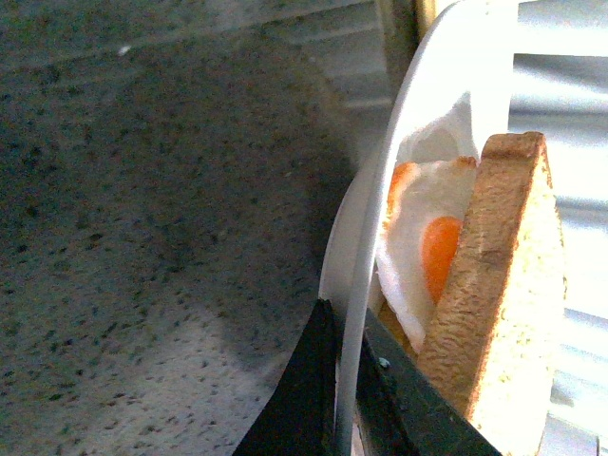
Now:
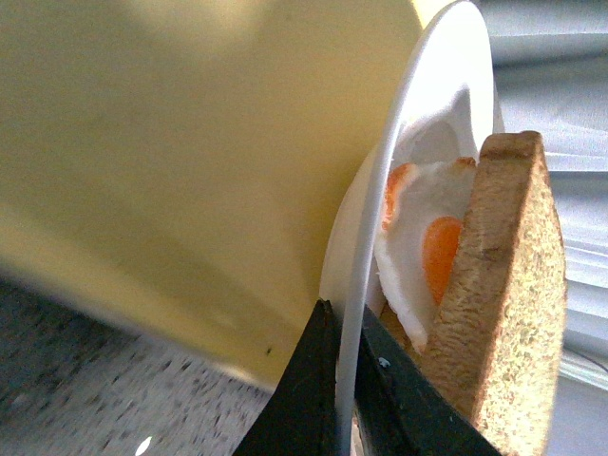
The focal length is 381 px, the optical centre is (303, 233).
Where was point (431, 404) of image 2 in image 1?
on the gripper
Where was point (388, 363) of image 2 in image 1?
on the gripper
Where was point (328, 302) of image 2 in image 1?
on the gripper
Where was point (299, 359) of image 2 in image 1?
on the gripper
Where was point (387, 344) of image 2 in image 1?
on the gripper
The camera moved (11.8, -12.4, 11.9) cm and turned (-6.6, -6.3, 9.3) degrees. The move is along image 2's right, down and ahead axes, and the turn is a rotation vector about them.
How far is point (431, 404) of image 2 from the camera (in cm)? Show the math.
Match in image 1: it moves with the camera, so can't triangulate
Depth by eye: about 6.5 cm
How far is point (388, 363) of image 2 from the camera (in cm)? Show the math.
Match in image 1: it moves with the camera, so can't triangulate
Depth by eye: about 7.5 cm
